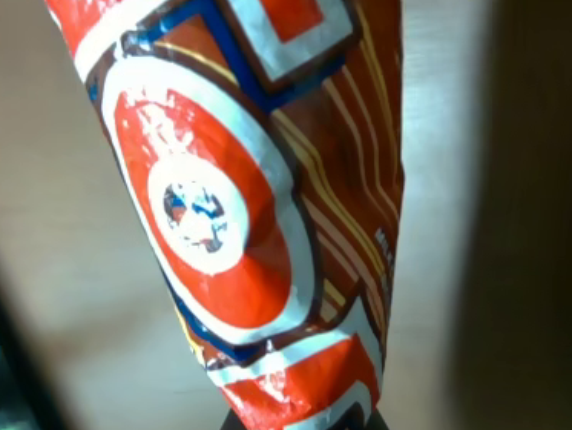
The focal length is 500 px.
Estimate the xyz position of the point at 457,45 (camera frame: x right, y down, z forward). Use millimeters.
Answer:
(34, -33, 98)

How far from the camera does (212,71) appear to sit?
0.168ft

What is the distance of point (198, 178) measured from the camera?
55mm

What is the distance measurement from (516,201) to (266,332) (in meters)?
0.064

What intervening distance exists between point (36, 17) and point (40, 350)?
176 millimetres

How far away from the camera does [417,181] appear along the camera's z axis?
110mm

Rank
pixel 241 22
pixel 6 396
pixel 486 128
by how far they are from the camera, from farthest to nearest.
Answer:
pixel 6 396 → pixel 486 128 → pixel 241 22

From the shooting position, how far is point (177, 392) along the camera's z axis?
7.76 inches

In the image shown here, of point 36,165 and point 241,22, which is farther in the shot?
point 36,165

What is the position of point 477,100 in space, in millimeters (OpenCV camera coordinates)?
(38, -23, 98)

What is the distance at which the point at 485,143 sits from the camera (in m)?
0.100

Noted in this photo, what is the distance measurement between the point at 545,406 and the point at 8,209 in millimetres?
243

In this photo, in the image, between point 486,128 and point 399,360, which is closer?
point 486,128

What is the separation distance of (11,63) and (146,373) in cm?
14.0

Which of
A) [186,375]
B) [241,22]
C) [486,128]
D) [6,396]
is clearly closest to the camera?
[241,22]

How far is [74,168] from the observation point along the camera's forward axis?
0.198 meters

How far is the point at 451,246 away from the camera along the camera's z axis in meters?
0.110

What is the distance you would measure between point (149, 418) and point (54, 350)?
0.077 metres

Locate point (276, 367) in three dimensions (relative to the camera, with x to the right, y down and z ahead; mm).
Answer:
(-1, 19, 61)

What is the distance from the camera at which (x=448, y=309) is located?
0.114m

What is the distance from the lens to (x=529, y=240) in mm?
99

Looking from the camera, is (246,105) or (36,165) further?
(36,165)

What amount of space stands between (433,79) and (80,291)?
0.183 meters
